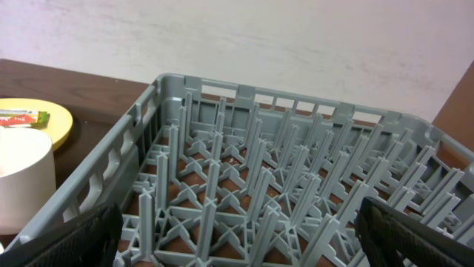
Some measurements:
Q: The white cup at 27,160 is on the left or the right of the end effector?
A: left
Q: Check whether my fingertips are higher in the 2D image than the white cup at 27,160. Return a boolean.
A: false
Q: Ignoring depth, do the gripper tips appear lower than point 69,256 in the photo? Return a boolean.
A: false
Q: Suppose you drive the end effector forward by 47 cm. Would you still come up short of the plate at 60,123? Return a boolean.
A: false
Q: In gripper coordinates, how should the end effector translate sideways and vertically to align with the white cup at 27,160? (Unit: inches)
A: 7.3 in left, 1.5 in down
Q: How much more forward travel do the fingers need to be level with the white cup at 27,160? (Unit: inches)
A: 4.3 in
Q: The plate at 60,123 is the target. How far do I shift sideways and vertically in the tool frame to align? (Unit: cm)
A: 27.9 cm left, 7.3 cm down
